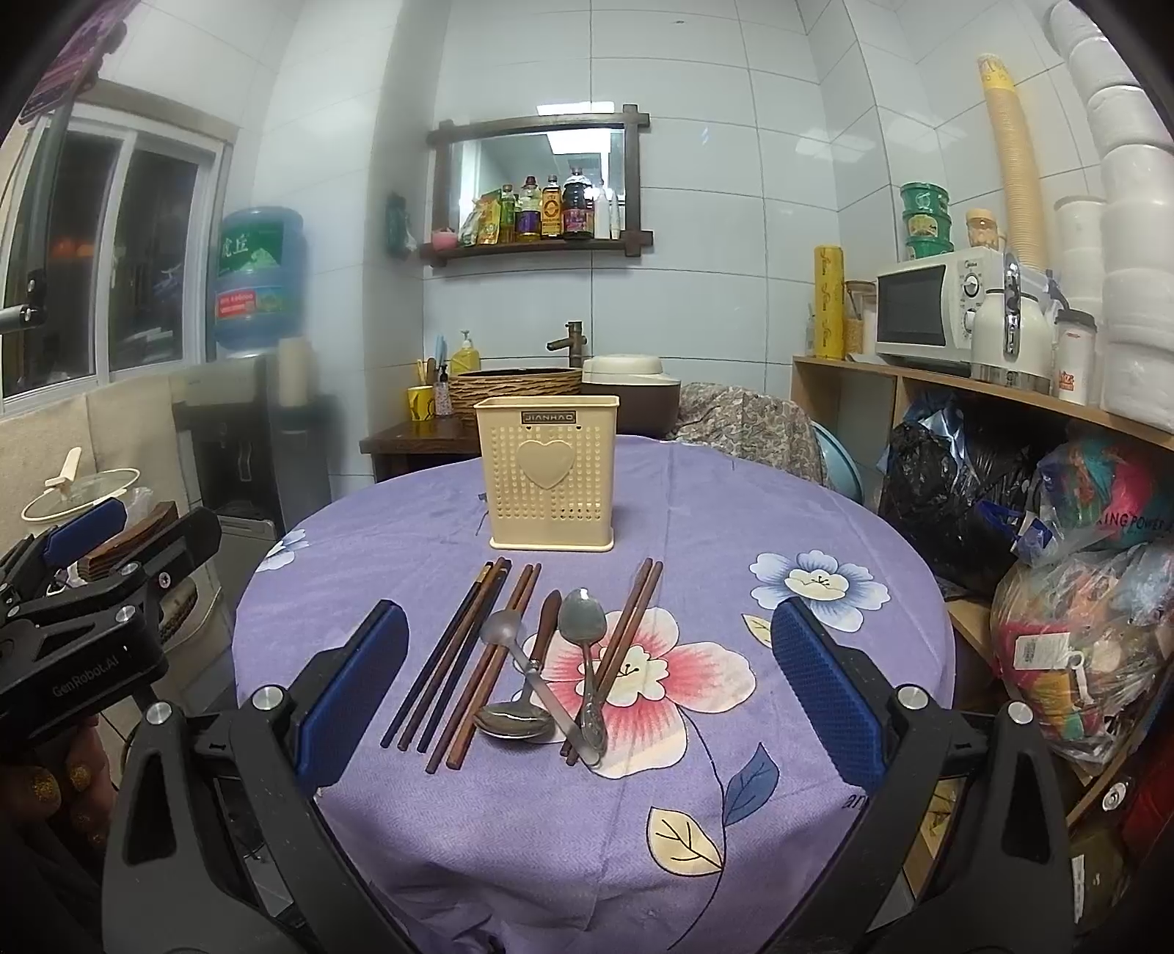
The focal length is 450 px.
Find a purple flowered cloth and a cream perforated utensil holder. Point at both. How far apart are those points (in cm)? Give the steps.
Purple flowered cloth: pixel (719, 806), depth ≈ 17.5 cm
Cream perforated utensil holder: pixel (548, 452), depth ≈ 43.8 cm
Gap in the image plane ≈ 21.6 cm
Depth gap = 43.8 − 17.5 = 26.3 cm
Distance = √(gap in the image plane² + depth gap²) = √(21.6² + 26.3²) = 34.0 cm
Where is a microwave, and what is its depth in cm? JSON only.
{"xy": [927, 299], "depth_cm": 75.1}
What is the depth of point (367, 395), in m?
1.126
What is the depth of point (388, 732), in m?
0.221
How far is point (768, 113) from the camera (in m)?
1.153
